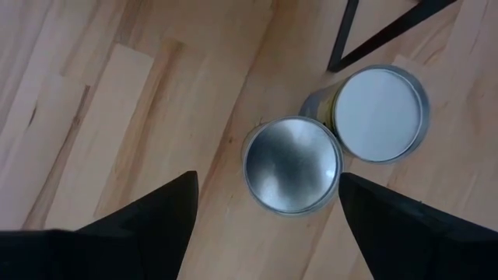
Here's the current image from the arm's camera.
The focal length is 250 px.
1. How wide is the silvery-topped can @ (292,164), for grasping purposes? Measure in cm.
6.9
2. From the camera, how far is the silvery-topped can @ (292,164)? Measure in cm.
17.2
